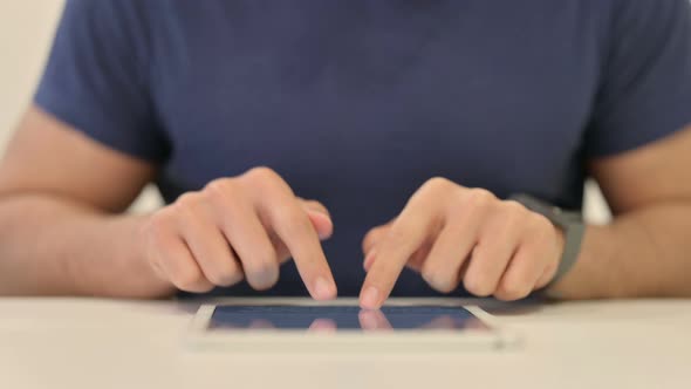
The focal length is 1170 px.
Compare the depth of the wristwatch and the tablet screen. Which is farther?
Looks like the wristwatch.
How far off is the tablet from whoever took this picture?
66.6 cm from the camera.
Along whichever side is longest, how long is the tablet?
18.4 cm.
